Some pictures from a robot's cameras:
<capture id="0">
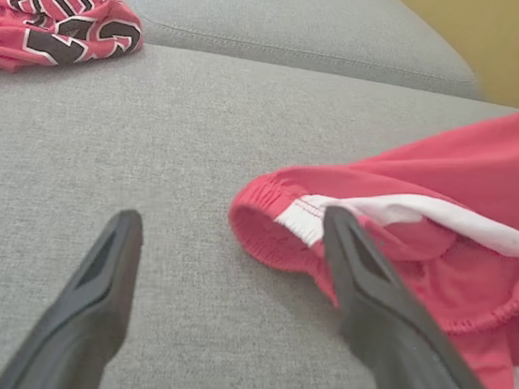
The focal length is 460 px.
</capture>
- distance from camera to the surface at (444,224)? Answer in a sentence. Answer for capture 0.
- It's about 21.8 cm away.
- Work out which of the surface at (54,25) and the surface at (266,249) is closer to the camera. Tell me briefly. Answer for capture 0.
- The surface at (266,249), it seems.
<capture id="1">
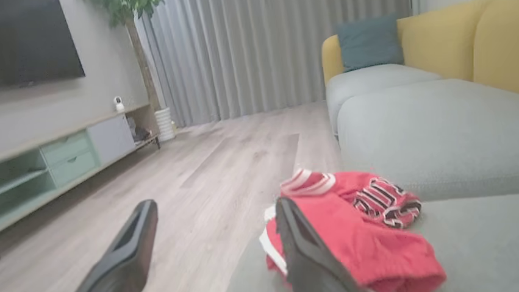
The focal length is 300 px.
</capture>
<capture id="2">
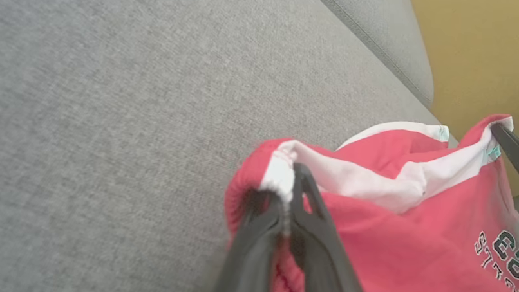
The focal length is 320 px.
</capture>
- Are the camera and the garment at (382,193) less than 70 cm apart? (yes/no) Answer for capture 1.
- Yes.
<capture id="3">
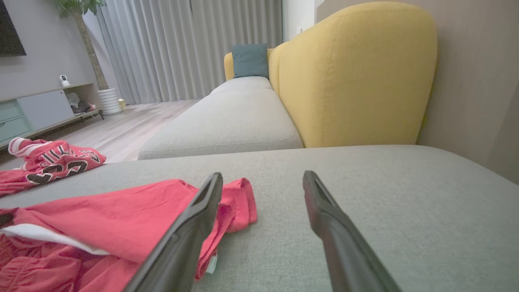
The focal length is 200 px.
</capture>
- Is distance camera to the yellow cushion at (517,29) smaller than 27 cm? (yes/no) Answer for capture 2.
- No.
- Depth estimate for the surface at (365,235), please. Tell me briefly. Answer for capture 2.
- 12.7 cm.
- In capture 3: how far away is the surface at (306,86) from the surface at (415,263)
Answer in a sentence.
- The distance is about 54.5 cm.
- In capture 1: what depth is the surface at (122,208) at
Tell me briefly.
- About 172.8 cm from the camera.
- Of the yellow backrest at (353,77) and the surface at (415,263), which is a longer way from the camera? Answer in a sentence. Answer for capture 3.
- The yellow backrest at (353,77) lies farther out.
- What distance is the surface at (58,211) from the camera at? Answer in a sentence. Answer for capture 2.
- The surface at (58,211) sits about 9.5 cm away.
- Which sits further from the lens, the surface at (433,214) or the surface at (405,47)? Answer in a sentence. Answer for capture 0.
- The surface at (405,47), it's more distant.
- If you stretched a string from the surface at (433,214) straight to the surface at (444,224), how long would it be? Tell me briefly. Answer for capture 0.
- Straight line: 0.8 cm.
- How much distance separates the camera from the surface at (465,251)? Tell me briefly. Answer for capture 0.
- Somewhere near 22.9 cm.
